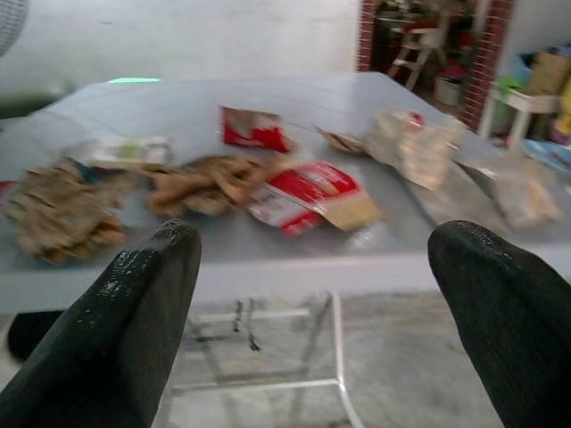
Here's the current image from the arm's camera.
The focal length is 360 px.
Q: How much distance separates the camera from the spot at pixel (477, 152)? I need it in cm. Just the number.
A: 47.5
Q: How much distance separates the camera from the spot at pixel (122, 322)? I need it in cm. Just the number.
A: 5.7
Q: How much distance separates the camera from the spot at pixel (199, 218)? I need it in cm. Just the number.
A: 34.6
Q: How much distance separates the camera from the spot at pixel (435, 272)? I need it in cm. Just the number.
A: 10.1
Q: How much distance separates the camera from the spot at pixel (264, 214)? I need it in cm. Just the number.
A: 33.2
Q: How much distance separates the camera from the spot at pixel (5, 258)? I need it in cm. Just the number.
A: 30.1
